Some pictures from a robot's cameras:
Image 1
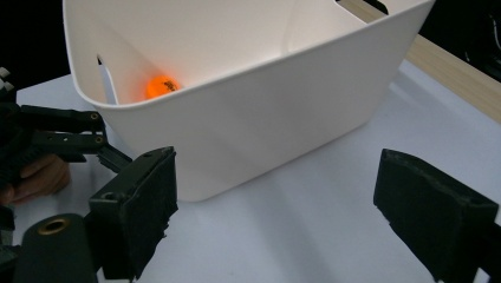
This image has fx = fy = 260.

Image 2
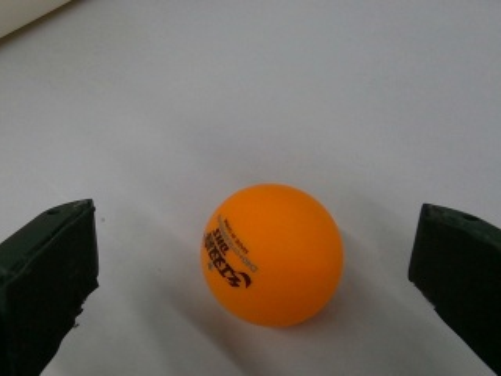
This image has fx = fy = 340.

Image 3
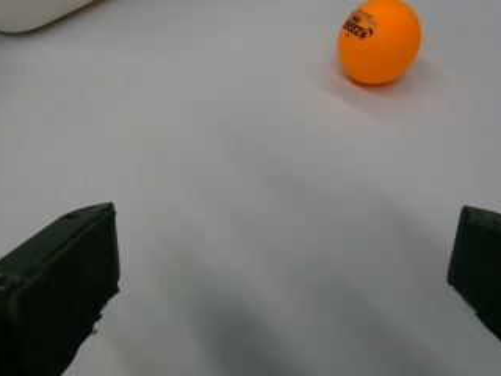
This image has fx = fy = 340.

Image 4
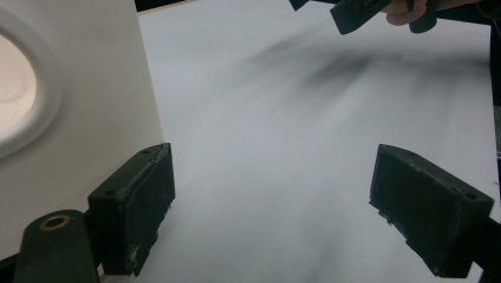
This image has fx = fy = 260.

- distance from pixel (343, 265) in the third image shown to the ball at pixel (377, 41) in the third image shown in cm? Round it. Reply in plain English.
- Around 10 cm.
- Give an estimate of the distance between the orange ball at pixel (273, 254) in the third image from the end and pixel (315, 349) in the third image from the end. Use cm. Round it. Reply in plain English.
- 4 cm
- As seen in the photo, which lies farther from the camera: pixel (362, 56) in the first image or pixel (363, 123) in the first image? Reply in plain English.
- Probably pixel (363, 123) in the first image.
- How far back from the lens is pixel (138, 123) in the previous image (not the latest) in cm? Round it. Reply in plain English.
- It's about 18 cm away.
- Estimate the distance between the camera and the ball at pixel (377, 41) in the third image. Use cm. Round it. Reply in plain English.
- 16 cm or so.
